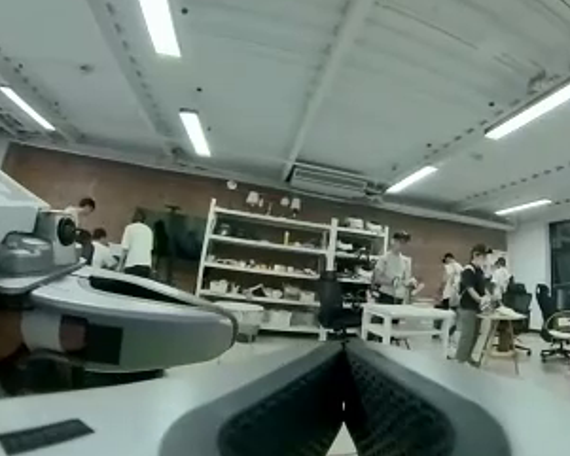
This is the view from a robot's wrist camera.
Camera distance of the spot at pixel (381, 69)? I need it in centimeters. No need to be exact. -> About 221 cm.
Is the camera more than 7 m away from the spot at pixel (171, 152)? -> No.
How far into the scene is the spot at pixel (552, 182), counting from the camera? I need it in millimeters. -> About 3207 mm.
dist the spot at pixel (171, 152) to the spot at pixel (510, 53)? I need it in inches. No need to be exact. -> About 176 in.
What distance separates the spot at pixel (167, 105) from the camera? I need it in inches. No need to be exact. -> About 134 in.
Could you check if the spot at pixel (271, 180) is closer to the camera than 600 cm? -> Yes.
